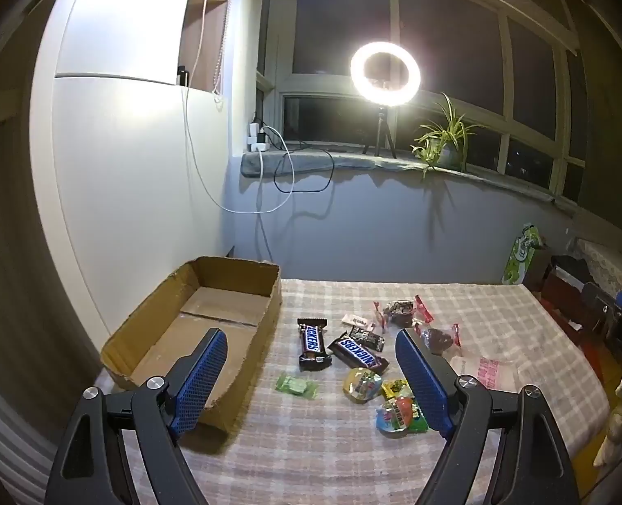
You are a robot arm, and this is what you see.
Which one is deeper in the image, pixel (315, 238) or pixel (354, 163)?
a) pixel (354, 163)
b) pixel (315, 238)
b)
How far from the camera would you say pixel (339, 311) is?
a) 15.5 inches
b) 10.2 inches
a)
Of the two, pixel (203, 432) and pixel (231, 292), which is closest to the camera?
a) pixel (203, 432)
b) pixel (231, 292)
a)
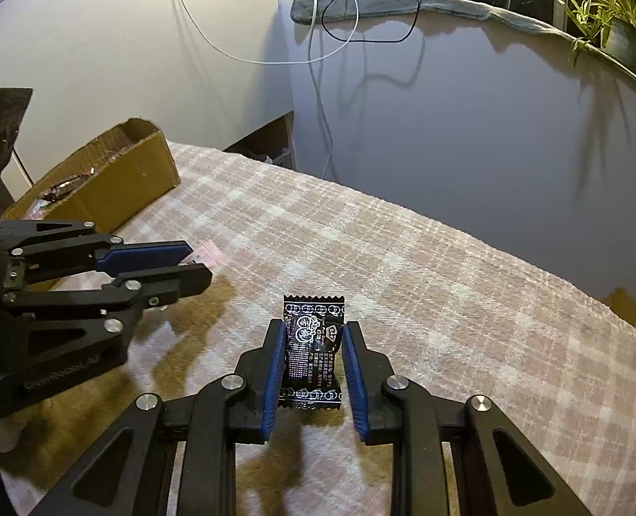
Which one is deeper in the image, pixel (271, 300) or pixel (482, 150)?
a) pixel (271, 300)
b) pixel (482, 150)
b)
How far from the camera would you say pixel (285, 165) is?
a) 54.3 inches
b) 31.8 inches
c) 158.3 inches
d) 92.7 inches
b)
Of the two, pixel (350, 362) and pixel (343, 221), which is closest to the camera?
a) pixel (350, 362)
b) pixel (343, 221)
a)
